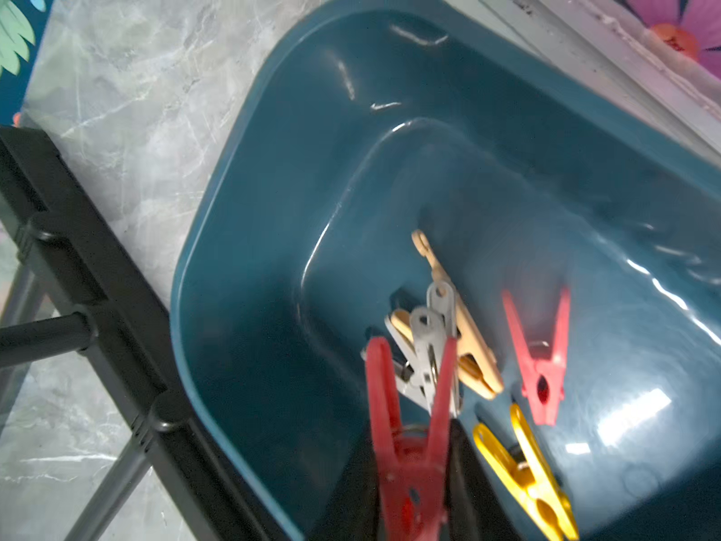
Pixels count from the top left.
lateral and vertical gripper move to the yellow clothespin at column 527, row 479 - 53 mm to the right, 51 mm down
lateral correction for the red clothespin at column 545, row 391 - Right
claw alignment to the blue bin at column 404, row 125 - 2 mm to the left, 78 mm up
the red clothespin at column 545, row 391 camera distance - 130 mm
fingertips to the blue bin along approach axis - 94 mm
